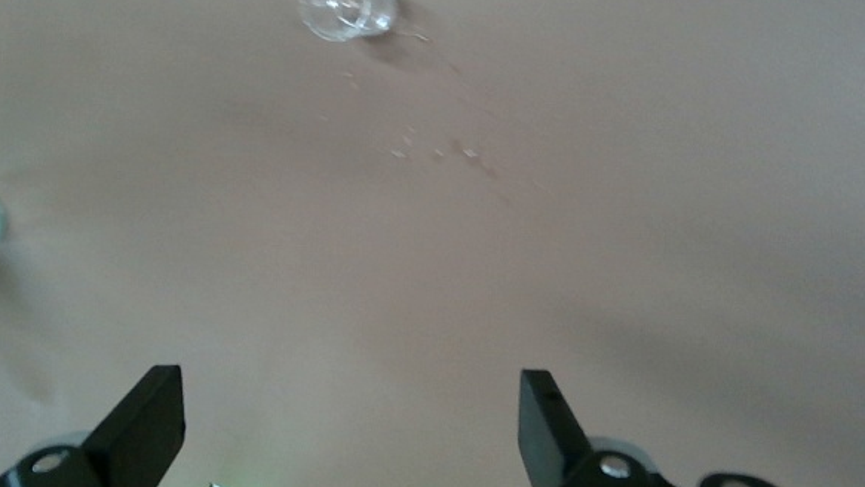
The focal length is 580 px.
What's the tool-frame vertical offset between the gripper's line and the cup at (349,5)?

153 millimetres up

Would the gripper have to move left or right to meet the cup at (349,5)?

left

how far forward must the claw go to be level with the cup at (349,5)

287 millimetres

